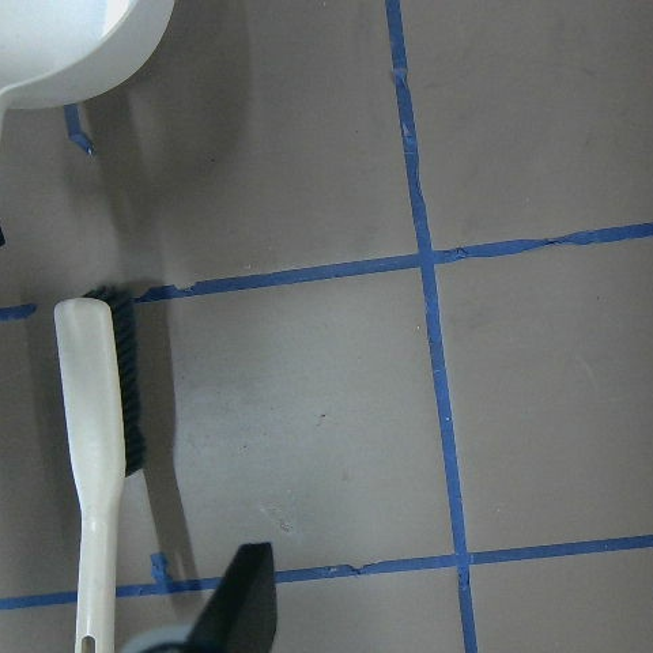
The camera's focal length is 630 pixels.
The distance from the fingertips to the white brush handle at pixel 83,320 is 36.2 centimetres.
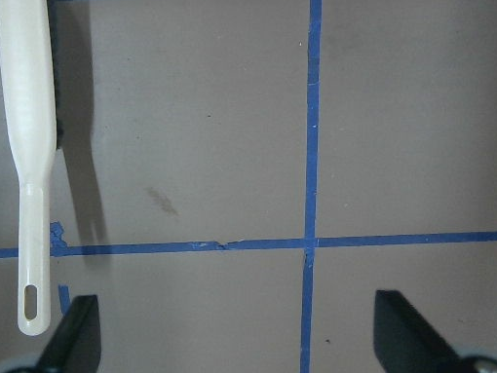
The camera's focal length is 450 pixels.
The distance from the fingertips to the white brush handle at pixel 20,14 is 27.1 centimetres.
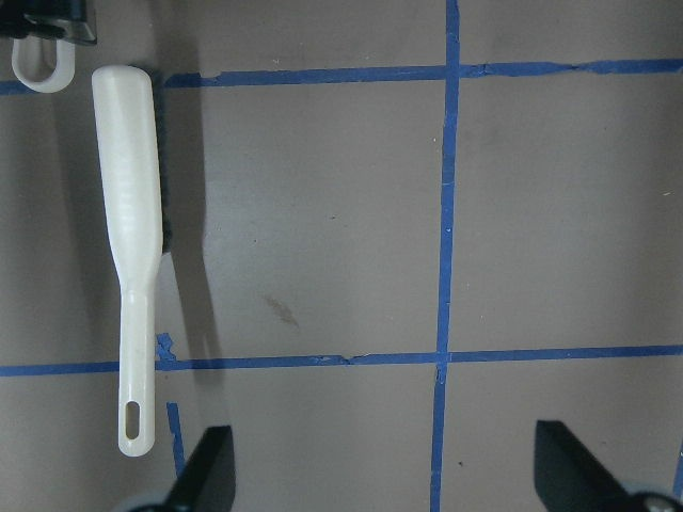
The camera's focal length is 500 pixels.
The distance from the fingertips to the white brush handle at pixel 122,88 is 28.3 centimetres.
